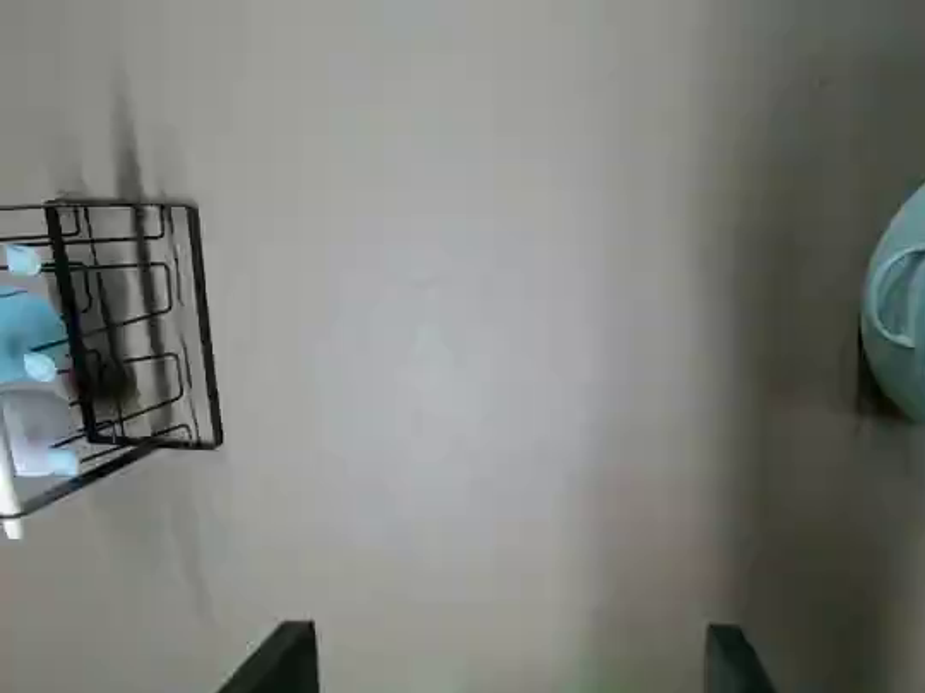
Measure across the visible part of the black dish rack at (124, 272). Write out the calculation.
True span ≈ 24.7 cm
Opposite edges: (111, 201), (111, 473)
Apparent span = 473 - 201 = 272 px
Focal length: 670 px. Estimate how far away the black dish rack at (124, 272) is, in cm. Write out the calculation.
Distance = focal length × true span / apparent span = 670 × 24.7 / 272 = 60.8 cm
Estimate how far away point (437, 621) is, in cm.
69.4
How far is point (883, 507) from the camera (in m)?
0.628
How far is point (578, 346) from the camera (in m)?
0.601
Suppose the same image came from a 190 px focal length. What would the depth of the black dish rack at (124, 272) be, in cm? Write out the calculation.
Distance = focal length × true span / apparent span = 190 × 24.7 / 272 = 17.3 cm
